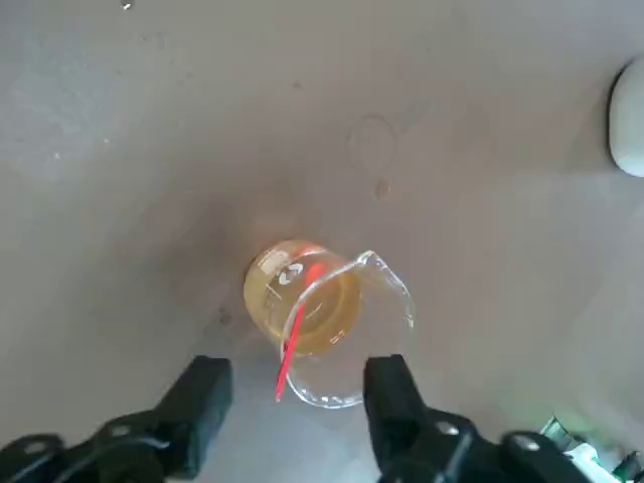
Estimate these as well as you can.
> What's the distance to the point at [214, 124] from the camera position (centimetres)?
The camera is 23.7 cm from the point at [214, 124].
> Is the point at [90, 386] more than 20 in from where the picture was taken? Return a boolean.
false
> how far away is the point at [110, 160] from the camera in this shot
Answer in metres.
0.218 m from the camera.
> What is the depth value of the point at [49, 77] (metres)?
Depth: 0.200 m.
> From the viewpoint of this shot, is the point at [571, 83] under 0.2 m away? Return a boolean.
false
